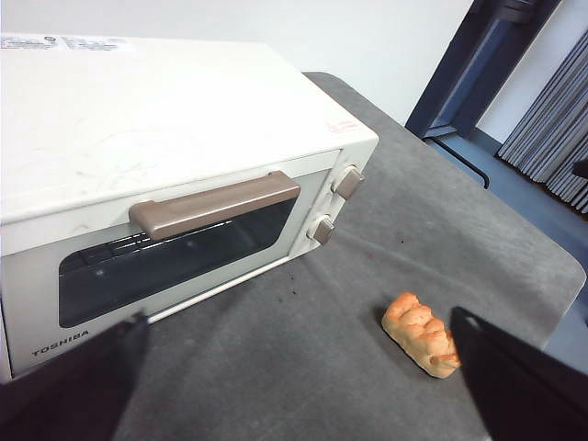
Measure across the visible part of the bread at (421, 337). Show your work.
Real span: about 5.8 cm
Opposite edges: (406, 353), (440, 320)
Span in pixels = sqrt((440 - 406)^2 + (353 - 320)^2) = 47 px
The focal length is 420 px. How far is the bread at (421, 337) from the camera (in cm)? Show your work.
Distance from the camera = focal length * real span / span in pixels = 420 * 5.8 / 47 = 51.8 cm
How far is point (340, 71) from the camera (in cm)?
120.1
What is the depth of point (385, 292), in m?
0.58
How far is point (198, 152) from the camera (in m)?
0.31
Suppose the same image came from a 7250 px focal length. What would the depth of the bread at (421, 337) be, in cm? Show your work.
Distance from the camera = focal length * real span / span in pixels = 7250 * 5.8 / 47 = 894.7 cm
